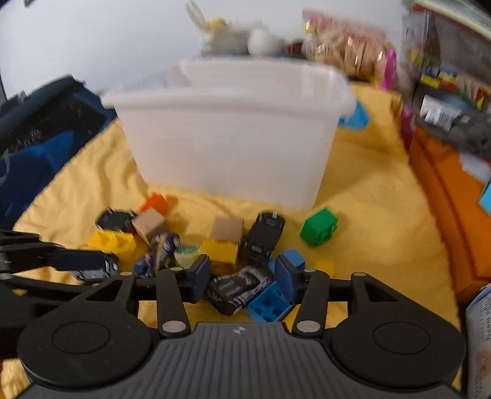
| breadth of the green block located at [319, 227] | 4.3 centimetres |
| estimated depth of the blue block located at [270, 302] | 17.4 centimetres |
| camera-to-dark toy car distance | 16.9 centimetres |
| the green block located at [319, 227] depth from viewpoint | 21.6 centimetres |
